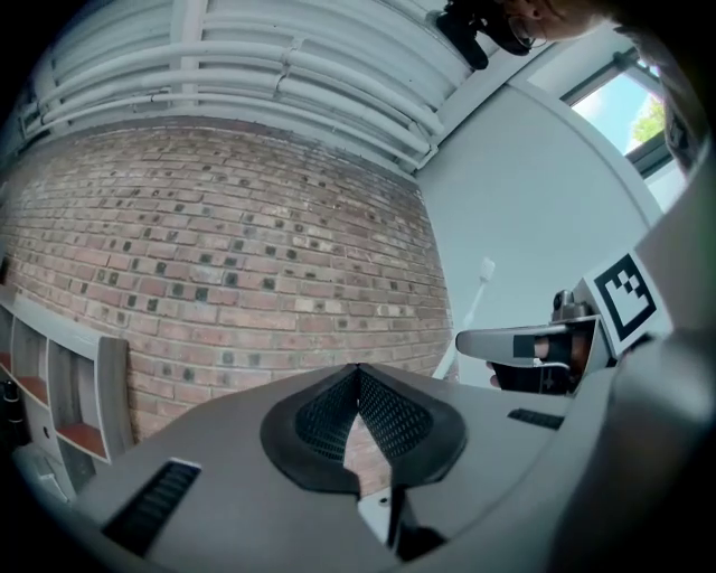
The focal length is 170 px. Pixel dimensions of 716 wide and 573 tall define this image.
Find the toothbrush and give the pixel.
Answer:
[476, 301]

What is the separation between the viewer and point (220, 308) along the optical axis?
1.340 feet

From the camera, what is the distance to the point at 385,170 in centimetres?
105.9

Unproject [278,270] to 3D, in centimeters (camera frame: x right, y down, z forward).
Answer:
(-25.5, -4.6, 52.4)

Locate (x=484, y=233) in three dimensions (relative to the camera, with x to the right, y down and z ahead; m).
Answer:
(0.708, -0.281, 0.774)

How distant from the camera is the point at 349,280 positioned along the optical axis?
642 mm

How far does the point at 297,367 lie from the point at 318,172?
0.86 m

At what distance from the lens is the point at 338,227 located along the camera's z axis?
695 mm

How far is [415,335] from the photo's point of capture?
28.08 inches

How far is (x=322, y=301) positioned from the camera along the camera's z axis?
565 millimetres

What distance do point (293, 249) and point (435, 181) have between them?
1157mm

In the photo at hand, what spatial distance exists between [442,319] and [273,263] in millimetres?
840

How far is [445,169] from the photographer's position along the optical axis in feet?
3.29

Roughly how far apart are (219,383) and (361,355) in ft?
1.48

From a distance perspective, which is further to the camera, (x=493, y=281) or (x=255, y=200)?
(x=493, y=281)

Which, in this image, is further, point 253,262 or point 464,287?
point 464,287

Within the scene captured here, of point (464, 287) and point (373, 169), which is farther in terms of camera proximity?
point (373, 169)

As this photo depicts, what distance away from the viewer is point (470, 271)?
0.83 meters
